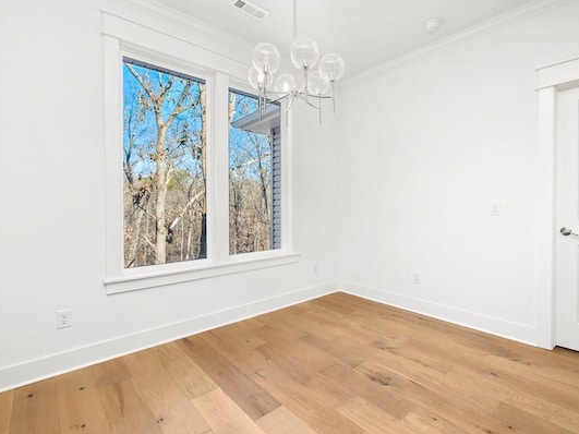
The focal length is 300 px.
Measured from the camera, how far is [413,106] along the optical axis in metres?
3.16

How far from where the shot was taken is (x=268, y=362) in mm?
2251

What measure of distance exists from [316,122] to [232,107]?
111cm

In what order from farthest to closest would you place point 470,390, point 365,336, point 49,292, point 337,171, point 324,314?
point 337,171, point 324,314, point 365,336, point 49,292, point 470,390

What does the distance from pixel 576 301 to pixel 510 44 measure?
7.20 feet

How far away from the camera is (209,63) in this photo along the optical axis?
9.33ft

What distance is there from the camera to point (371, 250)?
365 cm

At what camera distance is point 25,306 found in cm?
209

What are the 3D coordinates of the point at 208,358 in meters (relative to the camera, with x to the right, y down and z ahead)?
(-0.61, 1.08, 2.35)

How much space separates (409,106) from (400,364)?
2.57 metres

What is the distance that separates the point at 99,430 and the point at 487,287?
9.88ft

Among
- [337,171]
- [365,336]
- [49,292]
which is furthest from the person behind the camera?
[337,171]

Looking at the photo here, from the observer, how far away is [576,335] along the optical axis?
88.4 inches

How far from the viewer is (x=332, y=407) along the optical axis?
173cm

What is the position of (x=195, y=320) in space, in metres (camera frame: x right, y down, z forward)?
(-0.84, 0.93, 2.79)

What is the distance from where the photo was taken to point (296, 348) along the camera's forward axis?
2.46m

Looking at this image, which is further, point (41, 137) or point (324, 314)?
point (324, 314)

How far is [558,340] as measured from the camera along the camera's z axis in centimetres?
232

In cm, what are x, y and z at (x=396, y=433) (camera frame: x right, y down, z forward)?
(55, 110, 151)

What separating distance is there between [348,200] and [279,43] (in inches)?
77.8

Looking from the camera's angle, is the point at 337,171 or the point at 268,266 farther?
the point at 337,171

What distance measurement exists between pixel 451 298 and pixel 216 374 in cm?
227

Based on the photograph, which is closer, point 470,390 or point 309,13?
point 470,390
